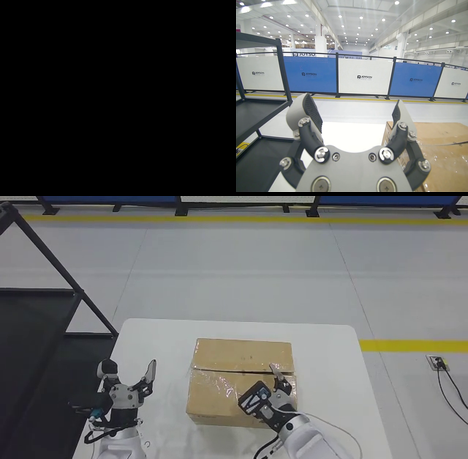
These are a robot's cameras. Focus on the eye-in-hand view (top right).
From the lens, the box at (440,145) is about twenty centimetres away.
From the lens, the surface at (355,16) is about four hundred sixty-eight centimetres away.
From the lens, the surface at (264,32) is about four hundred forty-one centimetres away.
